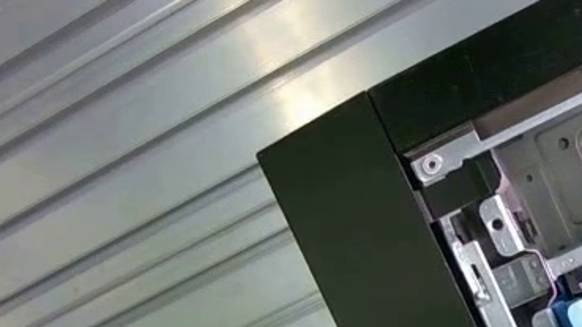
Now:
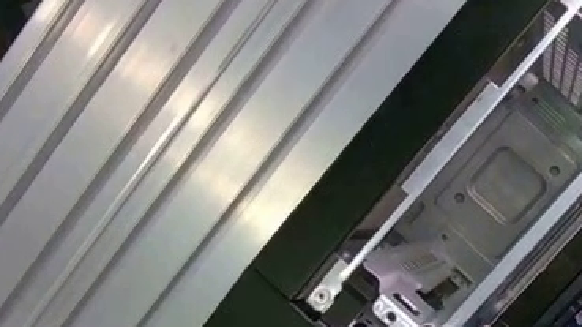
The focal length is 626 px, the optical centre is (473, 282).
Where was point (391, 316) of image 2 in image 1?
[497, 225]
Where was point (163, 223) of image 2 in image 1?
[233, 37]
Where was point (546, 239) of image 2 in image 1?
out of view
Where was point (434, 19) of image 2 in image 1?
out of view
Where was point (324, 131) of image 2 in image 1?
[448, 12]
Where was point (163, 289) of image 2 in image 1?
[204, 108]
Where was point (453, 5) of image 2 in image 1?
out of view
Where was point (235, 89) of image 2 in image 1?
out of view
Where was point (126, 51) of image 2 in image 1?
out of view
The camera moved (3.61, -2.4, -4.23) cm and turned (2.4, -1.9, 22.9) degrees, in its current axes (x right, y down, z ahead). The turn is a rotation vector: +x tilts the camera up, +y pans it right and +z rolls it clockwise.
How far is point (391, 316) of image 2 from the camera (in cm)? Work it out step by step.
In image 1: (497, 225)
Lens distortion: small
Corrected for the turn = (497, 225) rotated by (-2.4, 1.9, -22.9) degrees = (498, 242)
Disparity in x = 498 − 391 = 107 px
Pixels from centre = 498 − 473 = 25 px
Depth = (focal length × move right − pixels from centre × move ahead) ÷ disparity = (626 × 3.61 − 25 × (-4.23)) ÷ 107 = (2259.86 − (-105.75)) ÷ 107 = 2365.61 ÷ 107 = 22.1 cm
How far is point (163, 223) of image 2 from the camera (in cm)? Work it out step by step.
In image 1: (233, 37)
Lens distortion: small
Corrected for the turn = (233, 37) rotated by (-2.4, 1.9, -22.9) degrees = (190, 174)
Disparity in y = 174 − 223 = -49 px
Pixels from centre = 174 − 282 = -108 px
Depth = (focal length × move down − pixels from centre × move ahead) ÷ disparity = (626 × (-2.4) − (-108) × (-4.23)) ÷ (-49) = (-1502.4 − 456.84) ÷ (-49) = -1959.24 ÷ (-49) = 40.0 cm
